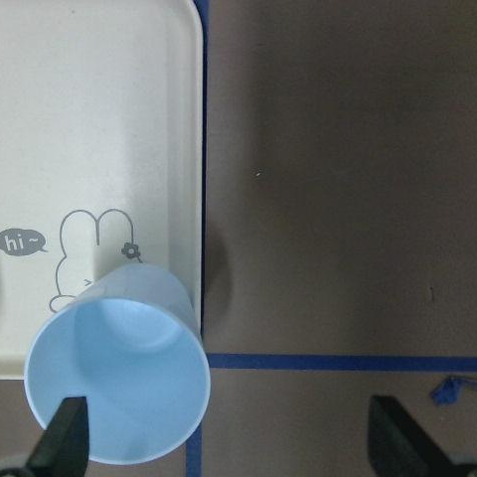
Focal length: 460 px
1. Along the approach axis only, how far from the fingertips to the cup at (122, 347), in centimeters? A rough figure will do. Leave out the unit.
11
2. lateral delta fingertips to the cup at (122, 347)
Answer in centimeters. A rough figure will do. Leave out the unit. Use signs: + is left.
+6
